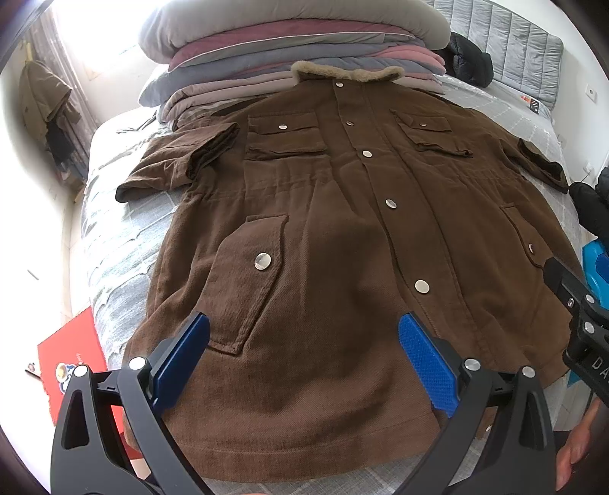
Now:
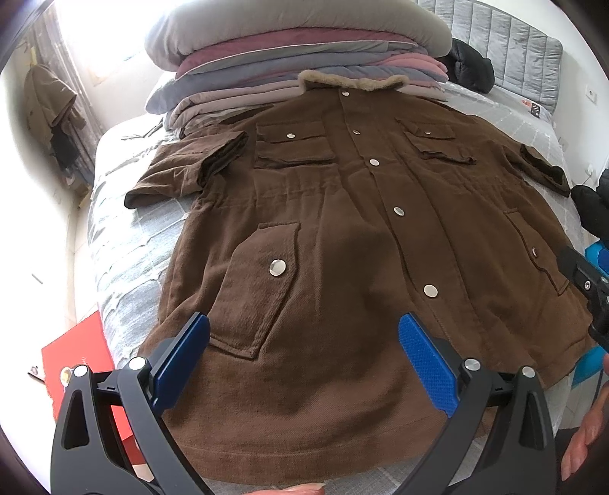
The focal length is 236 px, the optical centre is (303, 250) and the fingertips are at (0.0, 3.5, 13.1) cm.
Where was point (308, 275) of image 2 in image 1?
[293, 270]
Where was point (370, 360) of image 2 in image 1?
[357, 359]
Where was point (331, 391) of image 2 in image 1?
[316, 389]
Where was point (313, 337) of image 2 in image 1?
[297, 334]
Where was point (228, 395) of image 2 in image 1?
[213, 391]
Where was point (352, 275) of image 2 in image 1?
[340, 269]
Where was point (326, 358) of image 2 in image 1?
[311, 356]
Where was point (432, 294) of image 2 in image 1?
[424, 290]
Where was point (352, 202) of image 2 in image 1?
[343, 194]
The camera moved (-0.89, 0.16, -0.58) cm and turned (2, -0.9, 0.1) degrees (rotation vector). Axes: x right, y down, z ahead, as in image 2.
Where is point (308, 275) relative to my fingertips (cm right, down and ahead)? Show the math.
Same point in image 1: (293, 270)
Lens distortion: small
Without the rotation = (293, 270) rotated by (-2, 0.9, -0.1) degrees = (297, 278)
Shift in x = 297 - 308 = -11 px
Pixels from centre = 297 - 303 = -6 px
Depth = (focal length × move right - pixels from centre × move ahead) / shift = (236 × (-0.89) - (-6) × (-0.58)) / (-11) = (-210.04 - 3.48) / (-11) = -213.52 / (-11) = 19.4 cm
Right of the camera = (x - centre x) × depth / focal length = (308 - 303) × 19.4 / 236 = 0.4 cm
Down from the camera = (y - centre y) × depth / focal length = (275 - 250) × 19.4 / 236 = 2.1 cm
Offset = (right, down, depth) - fingertips = (0.4, 2.1, 19.4) - (0.0, 3.5, 13.1) = (0.4, -1.4, 6.3) cm
Would the fingertips close on that exact spot? no
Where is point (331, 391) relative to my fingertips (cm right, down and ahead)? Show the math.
Same point in image 1: (316, 389)
Lens distortion: too large to triangulate
Depth by eye ≈ 15.3 cm
Right of the camera ≈ 2.1 cm
Down from the camera ≈ 10.5 cm
Offset = (right, down, depth) - fingertips = (2.1, 10.5, 15.3) - (0.0, 3.5, 13.1) = (2.1, 7.0, 2.2) cm
Would the fingertips close on that exact spot? no
